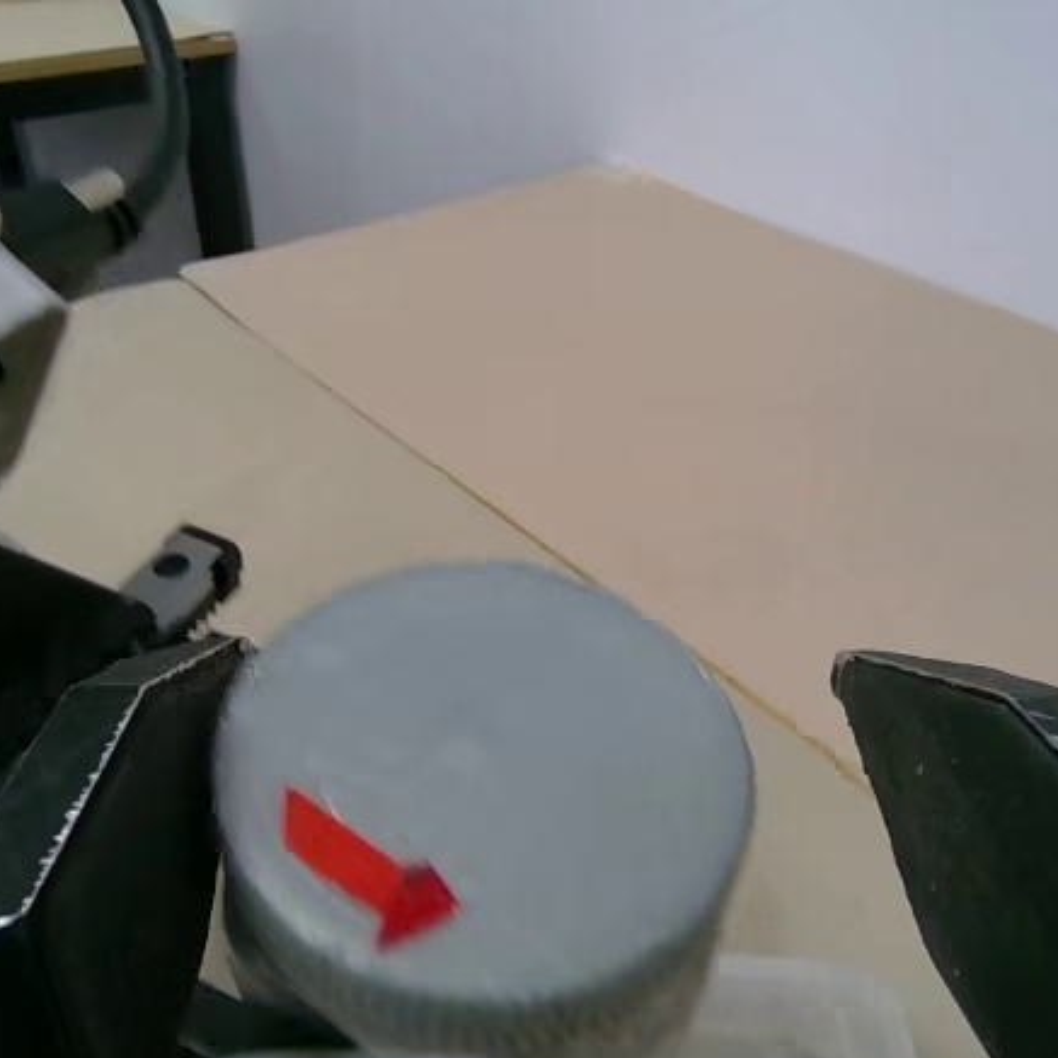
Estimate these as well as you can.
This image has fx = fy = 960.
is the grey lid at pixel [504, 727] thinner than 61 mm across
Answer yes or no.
Yes
